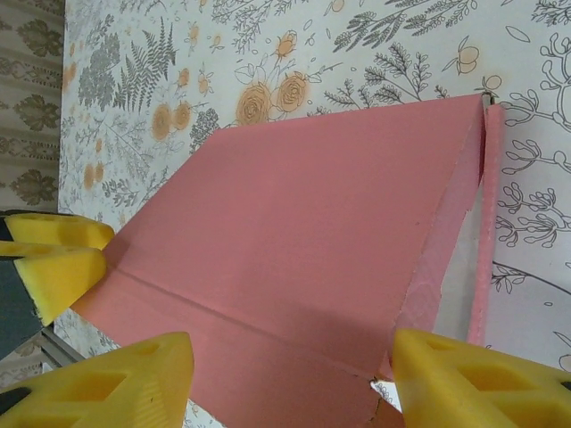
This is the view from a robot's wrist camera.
Camera-to-spot at pixel (276, 228) range? Use millimeters. Reply in plain English.
That's 154mm.

What's the depth of the spot at pixel (207, 178) in this frame? Use millimeters. Reply in plain English.
Looks like 220mm.

Please determine whether the spot at pixel (156, 214) is closer to the camera than the spot at pixel (434, 342). (yes/no)
No

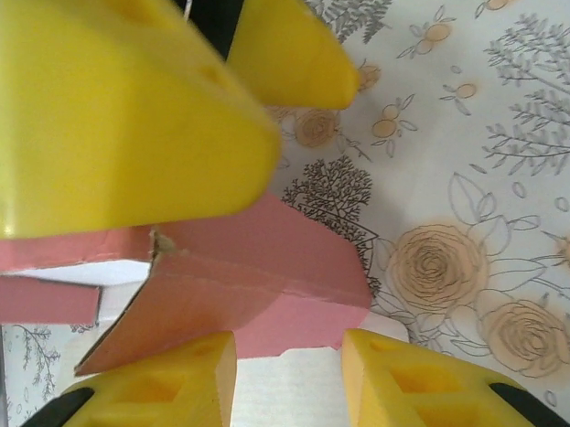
Camera-to-spot at pixel (264, 319) range? Use millimeters. Reply in plain English.
That's 100mm.

What's the depth of the spot at pixel (539, 42) in this frame? Use millimeters. Reply in plain English.
Looks like 164mm.

Please determine whether the spot at pixel (401, 164) is closer to the camera than the spot at pixel (198, 12). (yes/no)
No

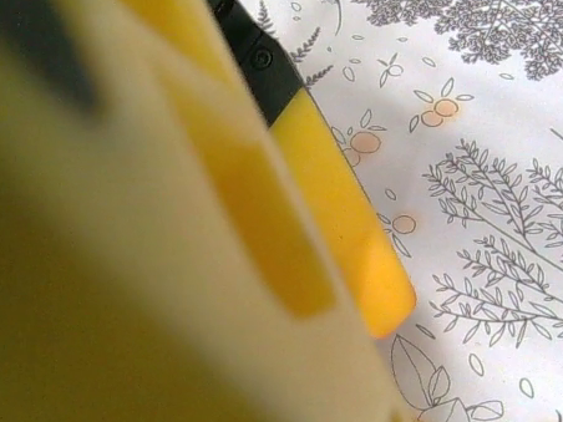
Camera-to-spot at pixel (330, 211) range? Use millimeters. Reply in plain English.
That's 125mm.

What's the depth of the spot at pixel (454, 41) in this frame? Use millimeters. Reply in plain English.
Looks like 234mm.

Please determine whether the spot at pixel (309, 56) is closer to the camera than the spot at pixel (361, 244). (yes/no)
No

